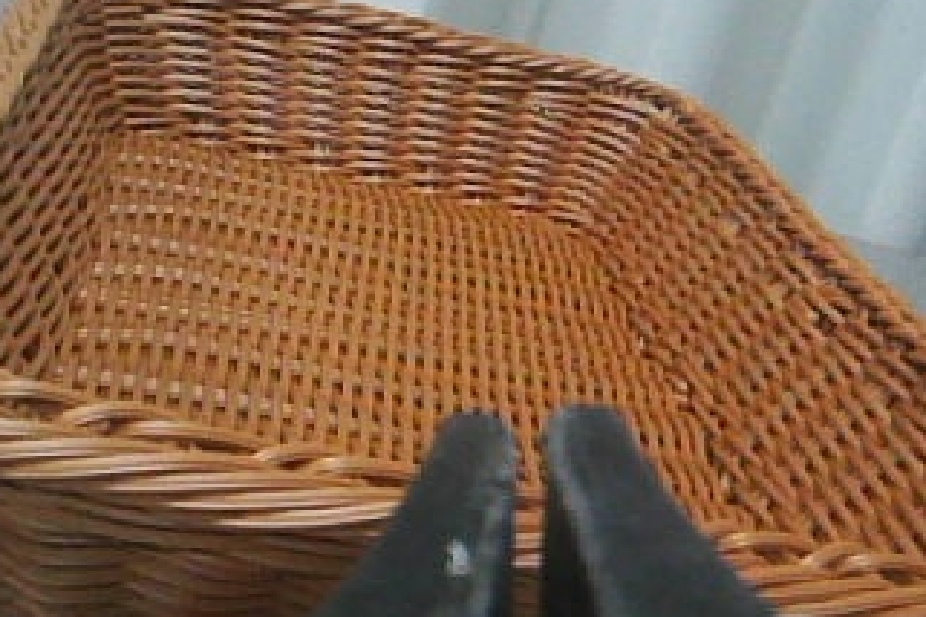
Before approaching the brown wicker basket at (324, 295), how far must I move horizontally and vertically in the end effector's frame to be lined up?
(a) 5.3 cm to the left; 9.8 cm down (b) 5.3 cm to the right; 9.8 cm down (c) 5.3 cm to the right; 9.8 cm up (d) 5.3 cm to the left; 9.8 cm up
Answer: a
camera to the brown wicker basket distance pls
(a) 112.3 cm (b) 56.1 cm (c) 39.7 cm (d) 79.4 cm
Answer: c
